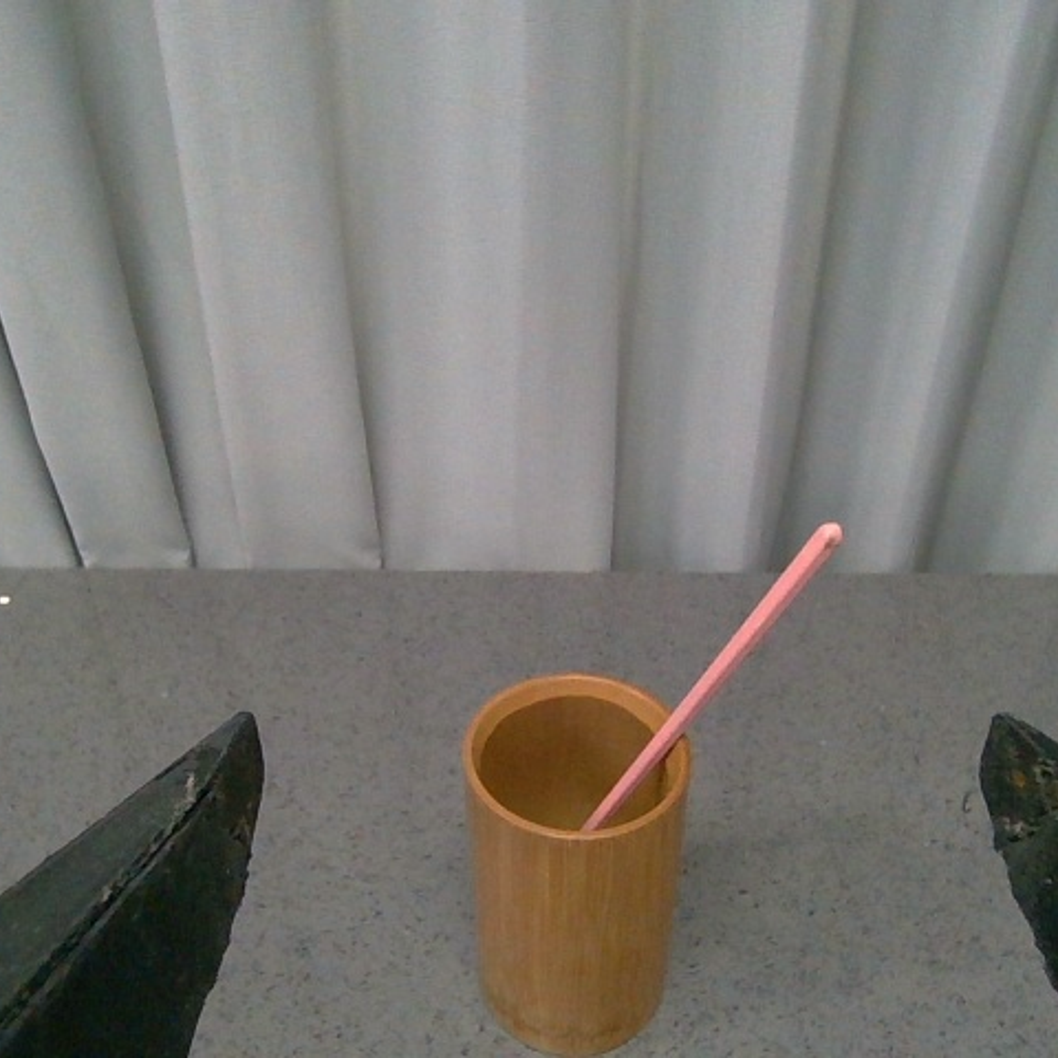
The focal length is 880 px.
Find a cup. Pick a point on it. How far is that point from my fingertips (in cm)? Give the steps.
Where the fingertips would meet: pixel (601, 737), depth: about 10.0 cm
Cup: pixel (571, 904), depth: about 29.2 cm
Forward = object depth - fingertip depth = 29.2 - 10.0 = 19.2 cm
Right of the fingertips: about 0.5 cm
Down from the fingertips: about 10.0 cm
Distance = sqrt(forward^2 + right^2 + down^2) = sqrt(19.2^2 + 0.5^2 + 10.0^2) = 21.7 cm
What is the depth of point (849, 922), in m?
0.393
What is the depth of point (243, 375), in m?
0.560
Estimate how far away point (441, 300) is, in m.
0.560
